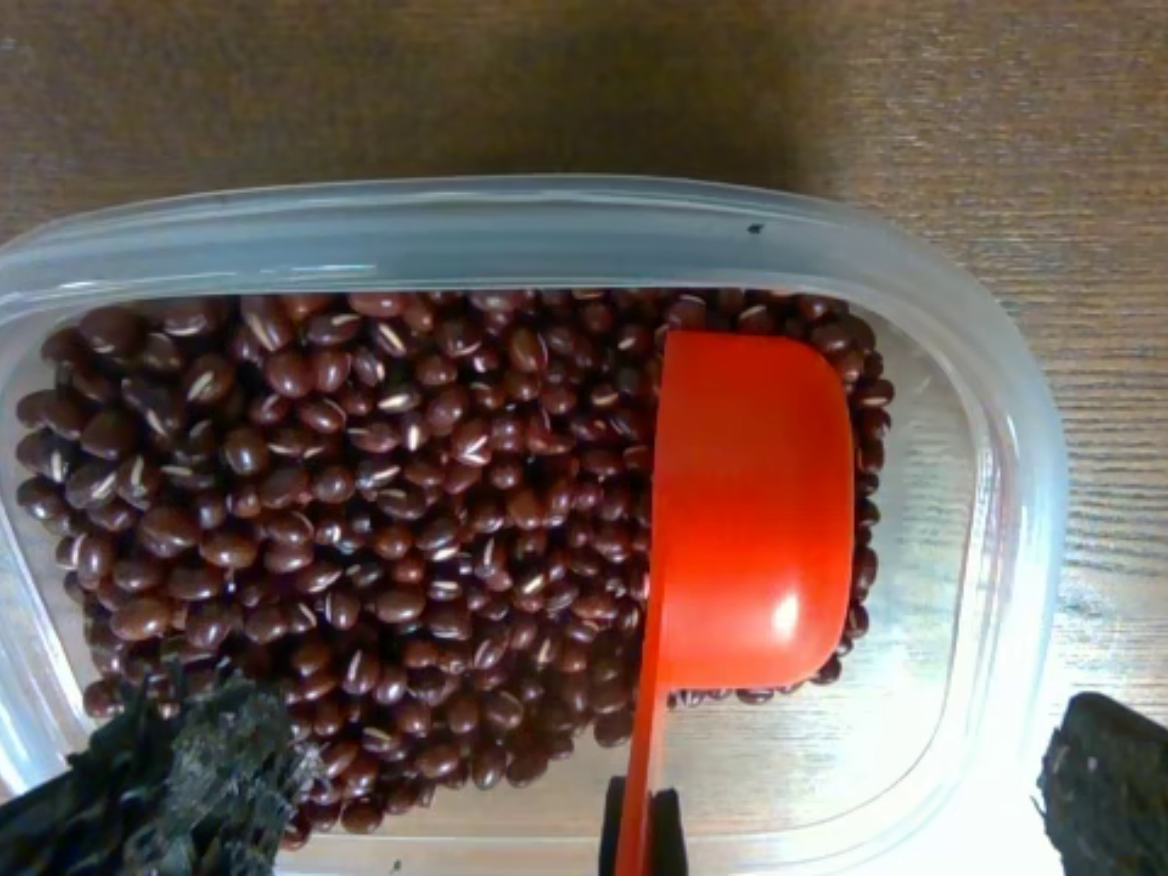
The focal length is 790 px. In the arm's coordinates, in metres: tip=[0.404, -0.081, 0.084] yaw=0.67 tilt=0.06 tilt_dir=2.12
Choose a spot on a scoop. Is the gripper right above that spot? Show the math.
Scoop: at (750, 490)
Spot straight below the gripper: (680, 624)
Error right in the image ≈ 0.010 m
Error up in the image ≈ 0.019 m
Image right, in the arm's axes = (cos(yaw), sin(yaw)) = (cos(0.67), sin(0.67)) = (0.784, 0.621)
Image up, in the arm's axes = (-sin(yaw), cos(yaw)) = (-0.621, 0.784)
Move = error right · image right + error up · image up = 0.010 · (0.784, 0.621) + 0.019 · (-0.621, 0.784) = (-0.004, 0.021) m
Goal = tip + move = (0.404, -0.081) + (-0.004, 0.021) = (0.400, -0.060) m
Distance to move = √((-0.004)² + 0.021²) = 0.021 m
Lined up (within 0.02 m)? 0.021 ≥ 0.02, so no
